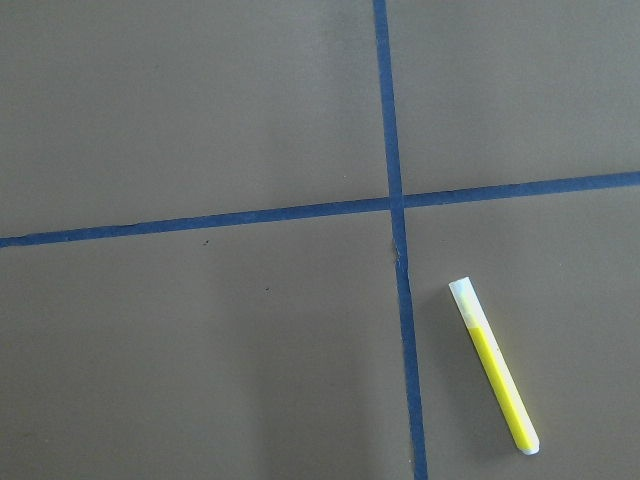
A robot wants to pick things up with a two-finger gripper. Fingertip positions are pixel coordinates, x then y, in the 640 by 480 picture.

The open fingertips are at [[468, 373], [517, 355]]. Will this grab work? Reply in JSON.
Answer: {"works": true}

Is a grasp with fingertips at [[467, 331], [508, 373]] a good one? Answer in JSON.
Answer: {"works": false, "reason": "too_narrow"}

